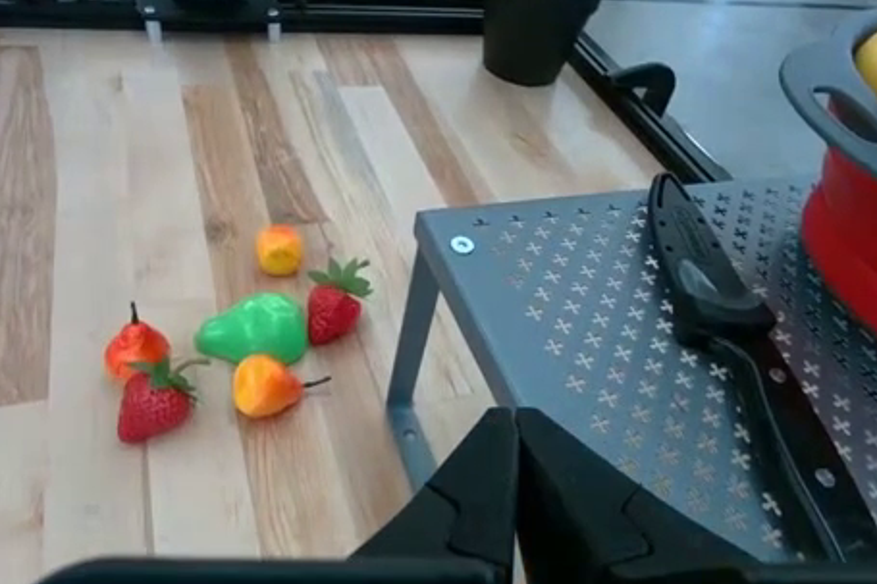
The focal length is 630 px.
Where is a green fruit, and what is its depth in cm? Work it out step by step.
Location: (259, 326)
Edges: (201, 328), (305, 328)
Size in pixels = 305 - 201 = 104 px
Physical size ≈ 5.8 cm
Distance from the camera = focal length · physical size / size in pixels = 630 · 5.8 / 104 = 35.1 cm
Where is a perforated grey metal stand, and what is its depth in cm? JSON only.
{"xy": [538, 266], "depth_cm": 24.1}
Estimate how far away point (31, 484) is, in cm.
28.5
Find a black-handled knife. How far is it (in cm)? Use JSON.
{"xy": [721, 315], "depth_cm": 22.1}
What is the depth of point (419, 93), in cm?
58.6
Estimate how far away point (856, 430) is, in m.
0.205
